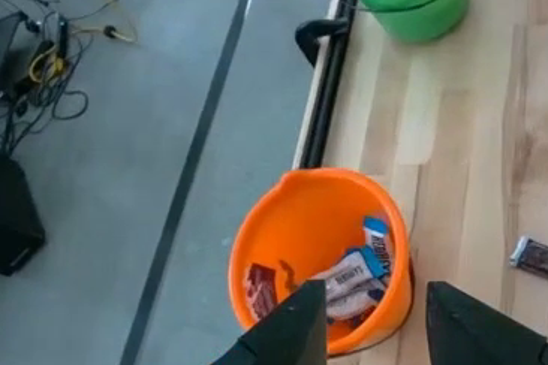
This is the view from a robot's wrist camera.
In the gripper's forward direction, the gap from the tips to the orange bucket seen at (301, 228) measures 37 centimetres.
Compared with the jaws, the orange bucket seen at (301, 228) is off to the left.
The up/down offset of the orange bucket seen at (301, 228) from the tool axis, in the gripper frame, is 12 centimetres down.
